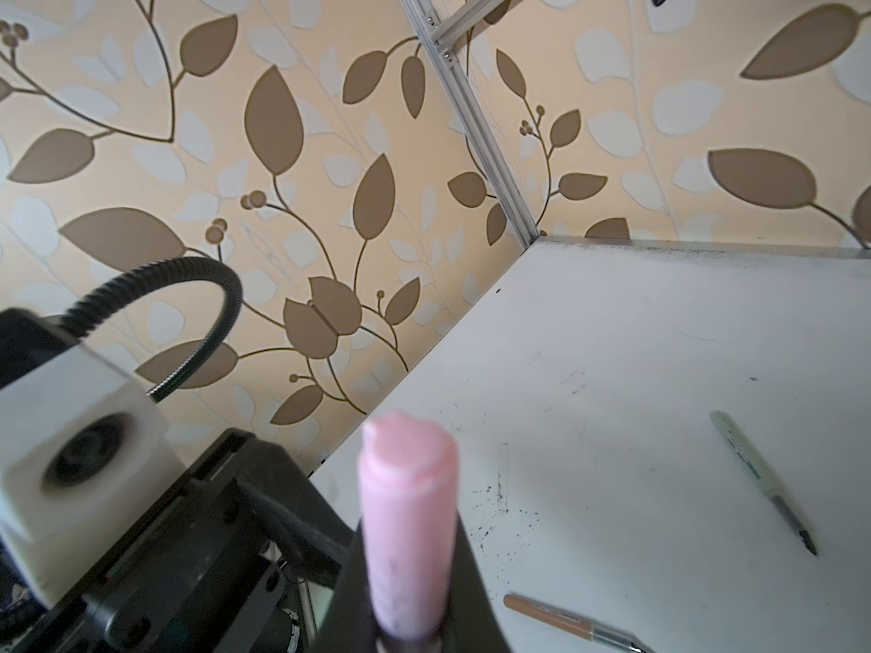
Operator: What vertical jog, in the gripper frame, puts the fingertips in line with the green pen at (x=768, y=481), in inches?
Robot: 6.4 inches down
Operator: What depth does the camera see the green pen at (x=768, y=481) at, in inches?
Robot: 12.0 inches
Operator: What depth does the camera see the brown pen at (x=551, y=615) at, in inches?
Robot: 12.9 inches
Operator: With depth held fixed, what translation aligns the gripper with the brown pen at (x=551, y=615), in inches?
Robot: 5.2 inches to the right; 11.1 inches down
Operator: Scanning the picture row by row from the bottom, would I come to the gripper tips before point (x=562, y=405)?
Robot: yes
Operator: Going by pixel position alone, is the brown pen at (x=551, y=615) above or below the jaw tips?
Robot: below
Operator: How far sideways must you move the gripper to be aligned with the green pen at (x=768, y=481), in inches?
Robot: 12.0 inches to the right
